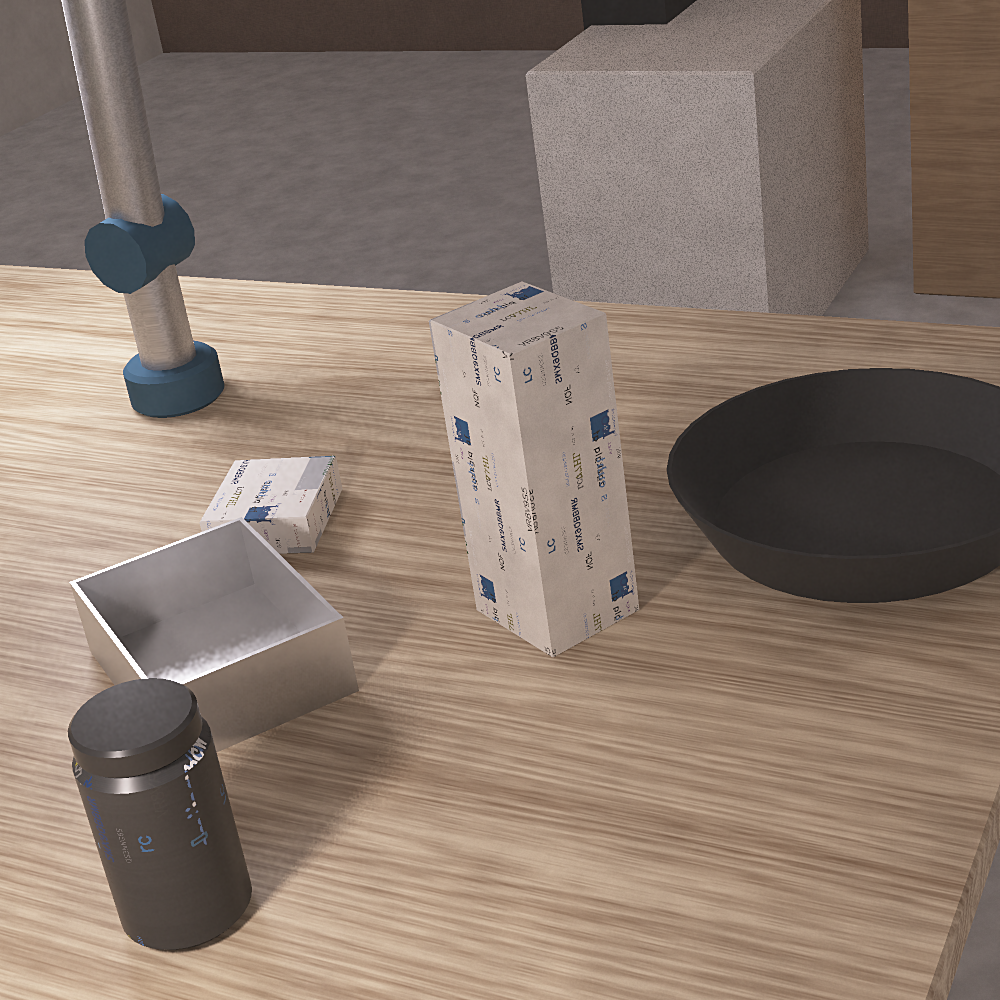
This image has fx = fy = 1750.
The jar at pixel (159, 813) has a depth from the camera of 78.1 cm.
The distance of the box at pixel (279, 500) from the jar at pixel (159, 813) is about 39.3 cm.
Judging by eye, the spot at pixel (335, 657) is 97.7 cm from the camera.
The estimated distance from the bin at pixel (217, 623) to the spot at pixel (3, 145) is 368.9 cm.
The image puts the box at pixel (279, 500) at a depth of 114.9 cm.
